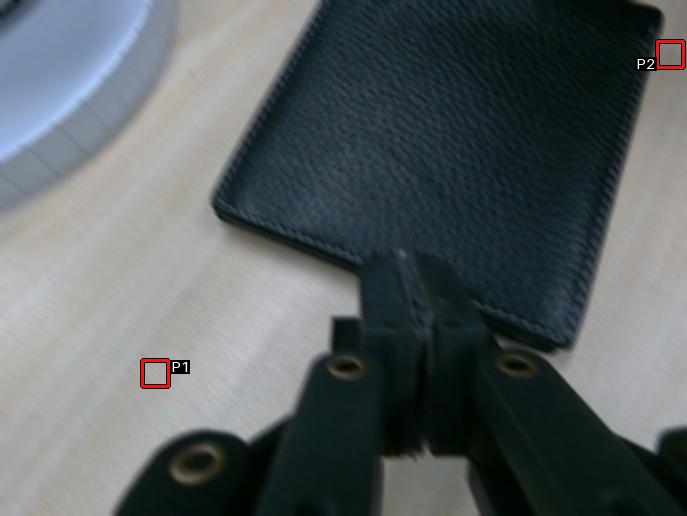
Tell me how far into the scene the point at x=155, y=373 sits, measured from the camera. approximately 11.9 cm
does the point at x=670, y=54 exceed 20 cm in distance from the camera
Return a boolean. false
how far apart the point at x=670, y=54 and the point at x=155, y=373 approximately 18.6 cm
